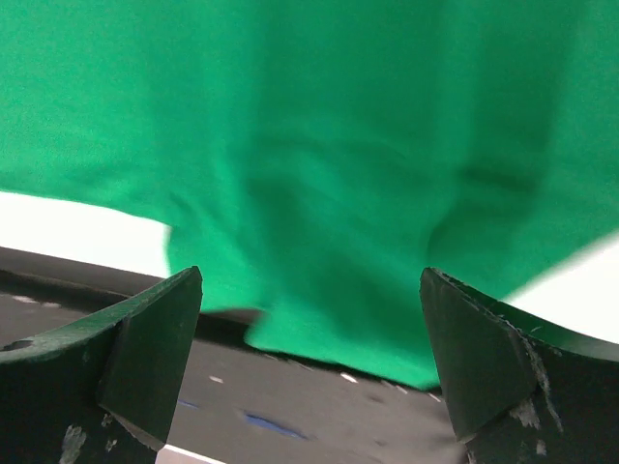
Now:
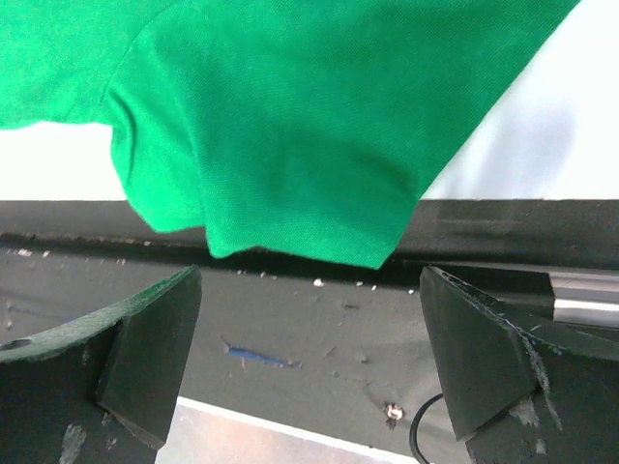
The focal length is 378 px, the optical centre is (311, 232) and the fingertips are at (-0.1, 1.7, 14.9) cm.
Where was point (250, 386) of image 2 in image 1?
[260, 449]
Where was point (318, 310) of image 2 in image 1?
[341, 397]
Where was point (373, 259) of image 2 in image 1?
[413, 378]
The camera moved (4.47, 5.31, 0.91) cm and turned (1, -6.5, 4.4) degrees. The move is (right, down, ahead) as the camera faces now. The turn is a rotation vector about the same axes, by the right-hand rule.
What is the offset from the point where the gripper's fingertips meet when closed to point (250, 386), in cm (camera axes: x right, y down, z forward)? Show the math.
In image 1: (260, 449)
Lens distortion: small
Corrected for the turn = (260, 449) rotated by (-1, 6.5, -4.4) degrees = (320, 458)
Shift in y = 458 − 386 = 72 px
Pixels from centre = 458 − 232 = 226 px
Depth = (focal length × move down − pixels from centre × move ahead) / shift = (378 × 5.31 − 226 × 0.91) / 72 = (2007.18 − 205.66) / 72 = 1801.52 / 72 = 25.0 cm
Right of the camera = (x − centre x) × depth / focal length = (250 − 311) × 25.0 / 378 = -4.0 cm
Down from the camera = (y − centre y) × depth / focal length = (386 − 232) × 25.0 / 378 = 10.2 cm
Offset = (right, down, depth) − fingertips = (-4.0, 10.2, 25.0) − (-0.1, 1.7, 14.9) = (-3.9, 8.5, 10.1) cm
Between the fingers? no
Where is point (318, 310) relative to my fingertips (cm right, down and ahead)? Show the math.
In image 1: (341, 397)
Lens distortion: small
Corrected for the turn = (341, 397) rotated by (-1, 6.5, -4.4) degrees = (398, 403)
Shift in y = 403 − 310 = 93 px
Pixels from centre = 403 − 232 = 171 px
Depth = (focal length × move down − pixels from centre × move ahead) / shift = (378 × 5.31 − 171 × 0.91) / 93 = (2007.18 − 155.61) / 93 = 1851.57 / 93 = 19.9 cm
Right of the camera = (x − centre x) × depth / focal length = (318 − 311) × 19.9 / 378 = 0.4 cm
Down from the camera = (y − centre y) × depth / focal length = (310 − 232) × 19.9 / 378 = 4.1 cm
Offset = (right, down, depth) − fingertips = (0.4, 4.1, 19.9) − (-0.1, 1.7, 14.9) = (0.5, 2.4, 5.0) cm
Between the fingers? no
